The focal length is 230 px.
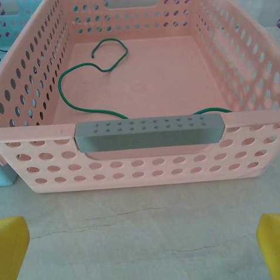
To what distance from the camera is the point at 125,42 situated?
35.9 cm

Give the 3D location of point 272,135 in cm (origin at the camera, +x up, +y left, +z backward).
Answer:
(0.3, -8.3, -14.4)

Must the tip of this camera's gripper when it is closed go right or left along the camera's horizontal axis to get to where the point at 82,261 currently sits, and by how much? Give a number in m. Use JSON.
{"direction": "left", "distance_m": 0.040}

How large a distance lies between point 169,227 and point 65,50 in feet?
0.884

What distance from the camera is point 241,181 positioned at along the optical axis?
0.191 meters

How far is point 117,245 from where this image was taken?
0.162 m

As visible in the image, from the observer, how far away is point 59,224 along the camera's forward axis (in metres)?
0.174

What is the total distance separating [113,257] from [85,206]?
0.045m

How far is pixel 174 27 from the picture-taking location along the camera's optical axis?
0.357m

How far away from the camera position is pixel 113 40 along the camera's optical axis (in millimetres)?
356

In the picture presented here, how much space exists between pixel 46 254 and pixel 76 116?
140mm

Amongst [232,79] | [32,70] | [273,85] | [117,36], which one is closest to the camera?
[273,85]

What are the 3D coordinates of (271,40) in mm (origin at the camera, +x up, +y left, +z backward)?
(79, -105, -181)

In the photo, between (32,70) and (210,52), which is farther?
(210,52)

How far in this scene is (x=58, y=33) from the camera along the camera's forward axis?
296 millimetres

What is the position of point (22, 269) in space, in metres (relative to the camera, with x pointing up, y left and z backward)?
(-0.088, 0.080, -0.154)

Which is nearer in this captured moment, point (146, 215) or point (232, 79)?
point (146, 215)

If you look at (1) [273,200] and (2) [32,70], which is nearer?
(1) [273,200]

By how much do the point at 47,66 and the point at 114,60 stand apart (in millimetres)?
103

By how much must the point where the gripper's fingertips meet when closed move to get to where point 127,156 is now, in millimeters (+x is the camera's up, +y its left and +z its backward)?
(24, 9, -63)

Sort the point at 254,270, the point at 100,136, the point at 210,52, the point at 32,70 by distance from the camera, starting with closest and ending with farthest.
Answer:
the point at 100,136 → the point at 254,270 → the point at 32,70 → the point at 210,52

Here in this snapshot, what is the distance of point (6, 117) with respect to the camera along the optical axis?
162mm

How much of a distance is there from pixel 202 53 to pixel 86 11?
0.587 ft

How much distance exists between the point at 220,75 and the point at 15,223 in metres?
0.257

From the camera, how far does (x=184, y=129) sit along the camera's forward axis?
120mm

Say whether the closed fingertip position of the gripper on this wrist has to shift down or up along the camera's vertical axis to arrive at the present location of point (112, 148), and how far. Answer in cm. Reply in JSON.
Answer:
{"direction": "up", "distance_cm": 3.1}

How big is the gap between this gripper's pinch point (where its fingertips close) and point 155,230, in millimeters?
82
